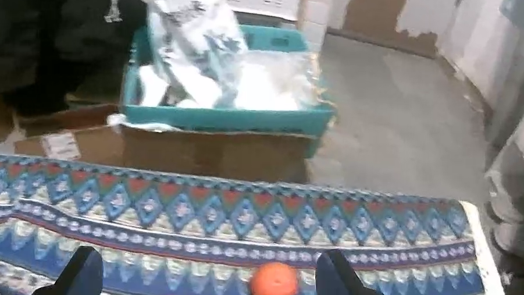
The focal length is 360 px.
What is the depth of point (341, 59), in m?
1.475
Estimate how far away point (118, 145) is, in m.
0.817
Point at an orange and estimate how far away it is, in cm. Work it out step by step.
Pixel: (274, 284)
Edge pixels: (249, 284), (298, 284)
Size in the image = 298 - 249 = 49 px
Real size: about 4.7 cm
Distance = focal length * real size / size in the image = 360 * 4.7 / 49 = 34.5 cm
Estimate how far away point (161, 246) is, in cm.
38.3
